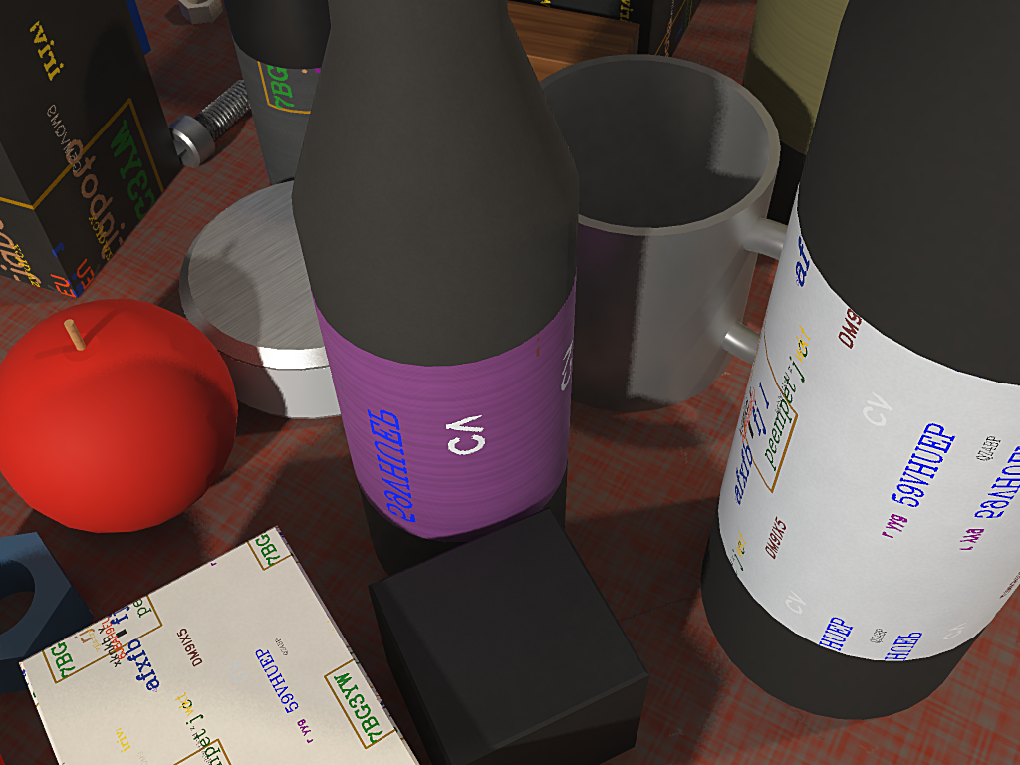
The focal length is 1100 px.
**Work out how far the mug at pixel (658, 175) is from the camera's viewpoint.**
I'd say 38.0 centimetres.

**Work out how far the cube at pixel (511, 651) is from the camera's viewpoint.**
I'd say 25.9 centimetres.

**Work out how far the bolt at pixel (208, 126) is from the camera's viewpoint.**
I'd say 43.5 centimetres.

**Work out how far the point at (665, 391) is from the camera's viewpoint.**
I'd say 35.6 centimetres.

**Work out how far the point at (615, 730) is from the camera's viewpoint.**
I'd say 27.6 centimetres.

